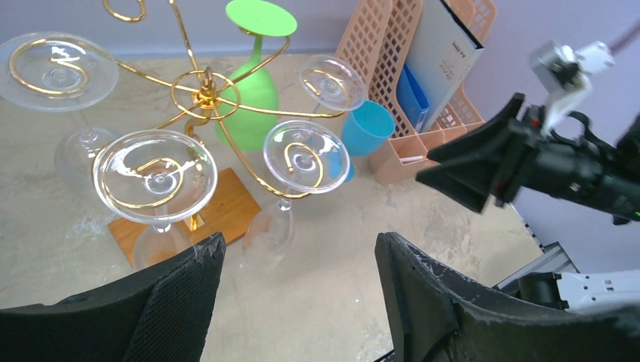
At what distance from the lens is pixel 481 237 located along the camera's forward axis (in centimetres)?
74.9

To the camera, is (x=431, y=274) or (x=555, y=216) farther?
(x=555, y=216)

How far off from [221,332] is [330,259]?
0.714 feet

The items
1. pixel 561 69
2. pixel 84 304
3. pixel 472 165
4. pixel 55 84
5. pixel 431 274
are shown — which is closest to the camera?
pixel 84 304

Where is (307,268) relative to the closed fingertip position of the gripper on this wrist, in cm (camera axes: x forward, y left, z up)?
(42.3, 2.3, -12.3)

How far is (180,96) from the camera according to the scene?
656 millimetres

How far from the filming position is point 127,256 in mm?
463

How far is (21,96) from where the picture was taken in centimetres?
19.8

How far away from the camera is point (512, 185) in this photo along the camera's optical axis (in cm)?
31.4

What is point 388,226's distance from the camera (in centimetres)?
67.3

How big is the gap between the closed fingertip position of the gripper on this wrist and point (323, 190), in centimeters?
9.6

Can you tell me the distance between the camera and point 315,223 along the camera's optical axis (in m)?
0.62

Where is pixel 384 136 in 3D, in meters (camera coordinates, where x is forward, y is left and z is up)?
(0.573, -0.105, 0.083)

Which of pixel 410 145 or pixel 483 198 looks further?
pixel 410 145

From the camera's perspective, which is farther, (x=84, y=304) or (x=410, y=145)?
(x=410, y=145)

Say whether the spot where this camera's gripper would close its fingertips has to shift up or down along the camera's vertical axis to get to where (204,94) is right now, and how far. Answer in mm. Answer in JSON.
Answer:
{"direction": "up", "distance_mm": 101}

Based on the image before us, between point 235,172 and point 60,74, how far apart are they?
0.40 m

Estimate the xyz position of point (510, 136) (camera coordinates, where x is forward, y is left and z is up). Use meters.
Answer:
(0.289, -0.167, 0.043)

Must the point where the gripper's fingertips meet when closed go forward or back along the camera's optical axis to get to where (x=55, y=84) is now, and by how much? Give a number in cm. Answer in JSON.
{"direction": "forward", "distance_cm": 6.2}

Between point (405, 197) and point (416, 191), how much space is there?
41mm

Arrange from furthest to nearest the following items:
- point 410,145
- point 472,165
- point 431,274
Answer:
1. point 410,145
2. point 472,165
3. point 431,274

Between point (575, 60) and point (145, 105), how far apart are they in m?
0.65

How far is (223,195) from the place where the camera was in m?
0.56

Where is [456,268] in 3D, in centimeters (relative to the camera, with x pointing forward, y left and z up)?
(68.2, -27.9, -17.9)

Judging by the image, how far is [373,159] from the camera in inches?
28.53

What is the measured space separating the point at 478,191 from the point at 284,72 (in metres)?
0.59

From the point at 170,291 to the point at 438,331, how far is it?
0.248 ft
